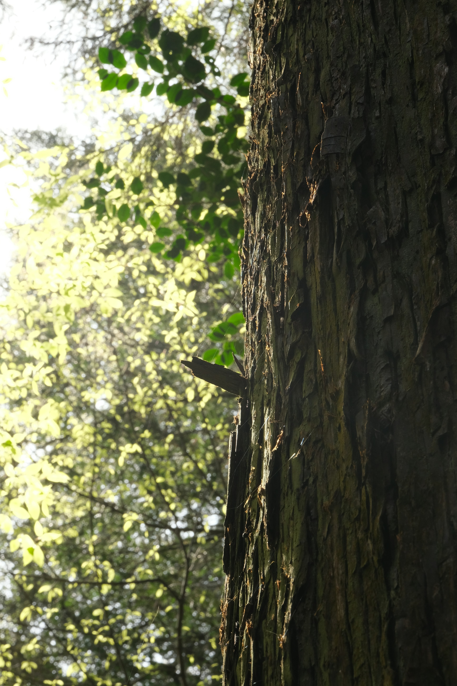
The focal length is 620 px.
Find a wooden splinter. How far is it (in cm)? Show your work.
Pixel: (216, 375)
Edge pixels: (181, 359), (244, 387)
Span in pixels = sqrt((244 - 181)^2 + (387 - 359)^2) = 69 px
Real span ≈ 18.0 cm
Distance = focal length * real span / span in pixels = 620 * 18.0 / 69 = 161.7 cm
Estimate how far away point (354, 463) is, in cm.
116.3
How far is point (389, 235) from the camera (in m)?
1.230
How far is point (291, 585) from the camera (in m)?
1.193
